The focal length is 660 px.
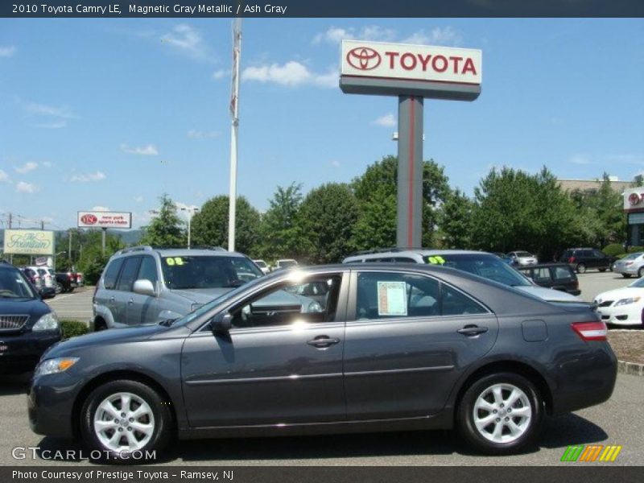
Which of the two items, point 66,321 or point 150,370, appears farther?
point 66,321

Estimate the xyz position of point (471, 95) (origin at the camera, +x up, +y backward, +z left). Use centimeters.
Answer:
(545, -2447, -557)

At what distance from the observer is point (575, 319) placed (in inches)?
217

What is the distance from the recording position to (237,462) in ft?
17.1

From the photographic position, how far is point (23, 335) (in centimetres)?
817

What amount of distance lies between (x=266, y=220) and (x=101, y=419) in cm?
6082

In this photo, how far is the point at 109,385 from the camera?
5.14 m

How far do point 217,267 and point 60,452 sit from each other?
13.7 ft

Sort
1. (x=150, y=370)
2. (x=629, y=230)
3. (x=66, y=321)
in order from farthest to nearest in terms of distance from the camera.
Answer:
1. (x=629, y=230)
2. (x=66, y=321)
3. (x=150, y=370)

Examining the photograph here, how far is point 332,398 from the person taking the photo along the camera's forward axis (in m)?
5.16

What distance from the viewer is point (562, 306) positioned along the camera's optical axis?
18.5 ft

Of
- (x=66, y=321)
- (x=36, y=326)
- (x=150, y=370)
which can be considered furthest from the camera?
(x=66, y=321)

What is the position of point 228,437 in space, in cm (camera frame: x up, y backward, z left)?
(-155, -519, 74)

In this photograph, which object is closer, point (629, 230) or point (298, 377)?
point (298, 377)

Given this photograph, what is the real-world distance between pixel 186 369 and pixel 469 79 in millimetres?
21365

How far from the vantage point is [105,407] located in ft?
16.9

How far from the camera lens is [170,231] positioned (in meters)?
49.3

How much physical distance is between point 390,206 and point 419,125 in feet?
120

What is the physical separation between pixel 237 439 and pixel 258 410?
943mm

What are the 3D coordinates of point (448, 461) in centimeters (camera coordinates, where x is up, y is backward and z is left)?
(-174, -519, -100)

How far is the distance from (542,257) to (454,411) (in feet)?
195

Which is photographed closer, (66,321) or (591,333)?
(591,333)

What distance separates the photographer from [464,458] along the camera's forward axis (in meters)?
5.26
